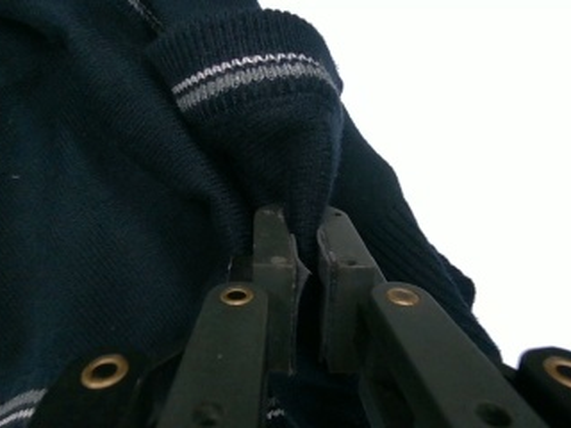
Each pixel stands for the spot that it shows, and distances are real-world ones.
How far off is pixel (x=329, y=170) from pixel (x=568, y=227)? 0.147 m
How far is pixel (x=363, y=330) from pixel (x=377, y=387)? 0.011 m
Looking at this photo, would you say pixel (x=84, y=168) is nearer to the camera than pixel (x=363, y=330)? Nope
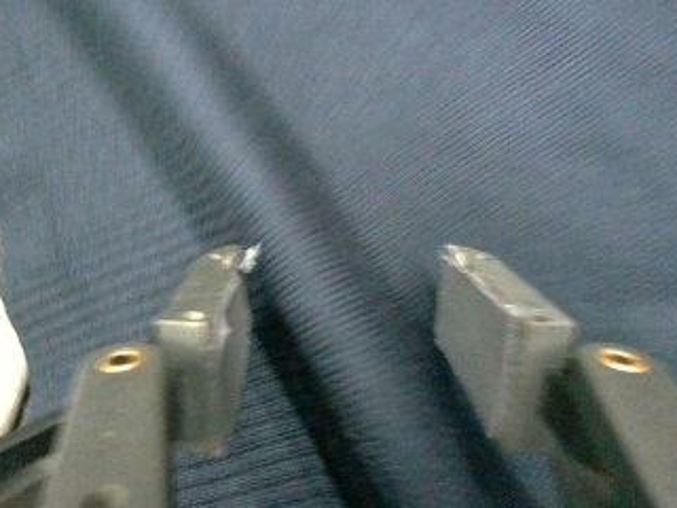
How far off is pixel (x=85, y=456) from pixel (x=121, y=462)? 0.004 m
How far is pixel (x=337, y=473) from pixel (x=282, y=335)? 0.034 m
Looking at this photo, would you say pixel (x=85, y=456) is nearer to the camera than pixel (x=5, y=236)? Yep
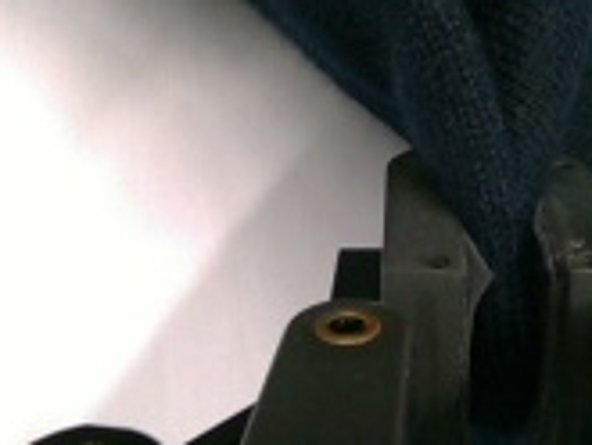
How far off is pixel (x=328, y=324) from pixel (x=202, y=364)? 0.075 m
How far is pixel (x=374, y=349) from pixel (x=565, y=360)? 0.023 m
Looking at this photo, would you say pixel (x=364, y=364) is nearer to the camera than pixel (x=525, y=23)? Yep
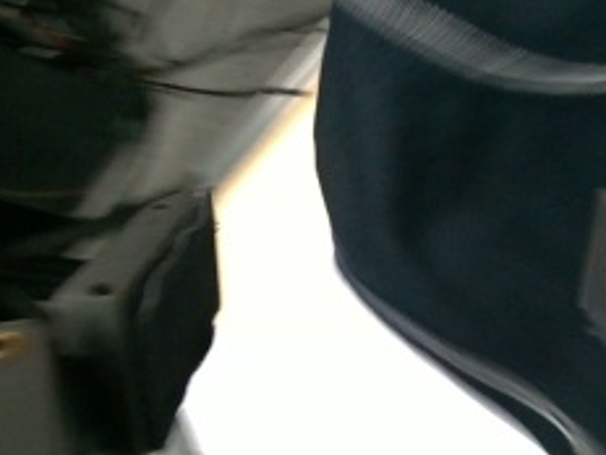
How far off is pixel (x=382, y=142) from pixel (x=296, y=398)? 0.160 m
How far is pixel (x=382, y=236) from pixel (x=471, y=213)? 0.047 m
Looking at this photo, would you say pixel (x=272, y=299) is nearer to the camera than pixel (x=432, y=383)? Nope
